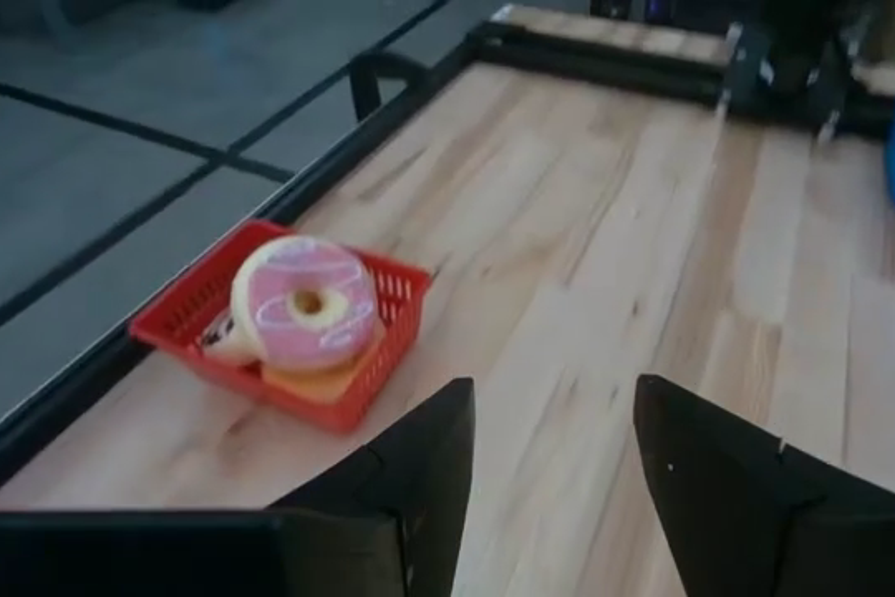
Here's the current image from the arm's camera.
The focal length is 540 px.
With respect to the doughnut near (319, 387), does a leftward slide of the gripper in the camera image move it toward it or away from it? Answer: toward it
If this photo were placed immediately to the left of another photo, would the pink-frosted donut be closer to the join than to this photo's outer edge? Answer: no
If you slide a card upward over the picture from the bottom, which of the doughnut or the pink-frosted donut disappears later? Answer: the pink-frosted donut
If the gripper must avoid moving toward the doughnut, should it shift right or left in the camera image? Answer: right
